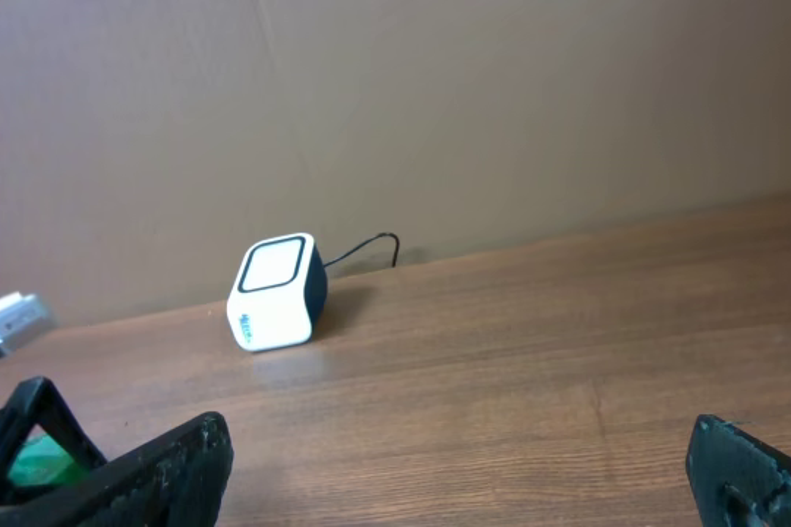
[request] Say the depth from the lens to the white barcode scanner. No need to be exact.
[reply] Close to 51 centimetres.
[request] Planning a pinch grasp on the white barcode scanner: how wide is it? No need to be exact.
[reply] 11 centimetres
